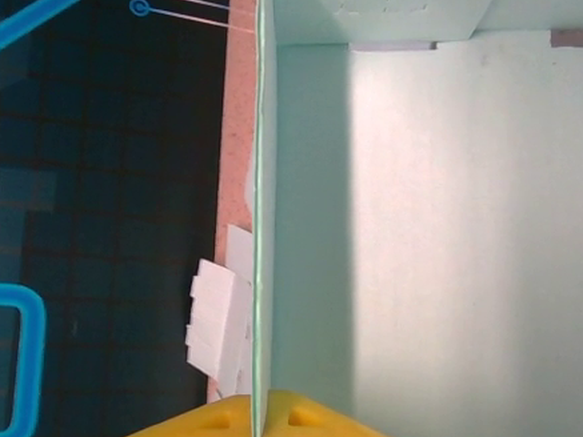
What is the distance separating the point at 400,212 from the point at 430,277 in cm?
1.7

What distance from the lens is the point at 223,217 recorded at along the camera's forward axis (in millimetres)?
457

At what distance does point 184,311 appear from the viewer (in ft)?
1.49

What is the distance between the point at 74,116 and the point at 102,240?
0.11m

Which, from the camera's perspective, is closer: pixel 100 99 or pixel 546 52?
pixel 546 52

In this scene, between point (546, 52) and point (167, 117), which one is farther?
point (167, 117)

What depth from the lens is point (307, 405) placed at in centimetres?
8.3

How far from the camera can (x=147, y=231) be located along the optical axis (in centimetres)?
45.0

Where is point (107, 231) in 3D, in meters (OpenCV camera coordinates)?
(-0.158, 0.011, 0.436)

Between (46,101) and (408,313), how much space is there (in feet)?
1.33

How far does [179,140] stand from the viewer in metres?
0.47

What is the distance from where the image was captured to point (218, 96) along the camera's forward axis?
0.49 meters

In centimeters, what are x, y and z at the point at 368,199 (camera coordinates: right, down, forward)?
(1.8, -0.4, 12.3)

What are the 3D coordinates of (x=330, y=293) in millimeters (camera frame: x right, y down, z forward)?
(9, 17, 119)

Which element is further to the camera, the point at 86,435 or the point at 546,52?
the point at 86,435

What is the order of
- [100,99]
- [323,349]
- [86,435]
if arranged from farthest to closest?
[100,99] → [86,435] → [323,349]

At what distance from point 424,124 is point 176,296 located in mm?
365

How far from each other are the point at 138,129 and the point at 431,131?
377 millimetres

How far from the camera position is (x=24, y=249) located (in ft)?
1.34

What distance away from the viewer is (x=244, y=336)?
376 millimetres

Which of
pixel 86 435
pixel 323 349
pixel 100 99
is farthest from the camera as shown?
pixel 100 99

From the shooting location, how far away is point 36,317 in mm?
405

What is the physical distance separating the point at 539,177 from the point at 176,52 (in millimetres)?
418
